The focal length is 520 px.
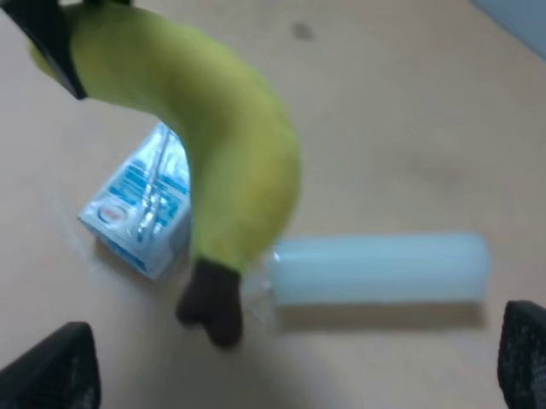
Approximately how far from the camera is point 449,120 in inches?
18.82

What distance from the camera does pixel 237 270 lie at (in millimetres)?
189

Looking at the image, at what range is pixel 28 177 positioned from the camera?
1.402 feet

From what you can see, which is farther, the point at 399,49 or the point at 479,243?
the point at 399,49

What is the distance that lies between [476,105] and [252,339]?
0.997ft

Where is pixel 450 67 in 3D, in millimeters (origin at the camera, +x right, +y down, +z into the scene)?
(171, -134, 509)

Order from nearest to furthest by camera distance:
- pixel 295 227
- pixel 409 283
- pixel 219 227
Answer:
pixel 219 227, pixel 409 283, pixel 295 227

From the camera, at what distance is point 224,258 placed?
7.39 inches

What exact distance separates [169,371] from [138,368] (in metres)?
0.022

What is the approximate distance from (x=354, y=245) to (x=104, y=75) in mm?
202

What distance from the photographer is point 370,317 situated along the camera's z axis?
0.380 metres

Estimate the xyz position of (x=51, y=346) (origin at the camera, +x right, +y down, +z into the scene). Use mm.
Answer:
(-40, 25, 94)

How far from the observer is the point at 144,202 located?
0.374 metres

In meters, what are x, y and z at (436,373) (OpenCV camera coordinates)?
(0.113, 0.118, 0.366)

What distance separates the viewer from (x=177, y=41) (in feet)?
0.728

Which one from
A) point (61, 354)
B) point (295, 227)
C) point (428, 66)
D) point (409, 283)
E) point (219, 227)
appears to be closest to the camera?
point (61, 354)

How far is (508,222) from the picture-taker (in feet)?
1.420

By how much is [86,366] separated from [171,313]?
0.941 feet

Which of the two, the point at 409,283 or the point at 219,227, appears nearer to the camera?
the point at 219,227

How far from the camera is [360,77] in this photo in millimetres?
487

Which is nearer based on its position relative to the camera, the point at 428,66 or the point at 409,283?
the point at 409,283

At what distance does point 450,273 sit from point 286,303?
4.58 inches

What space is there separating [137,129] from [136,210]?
10.9 centimetres
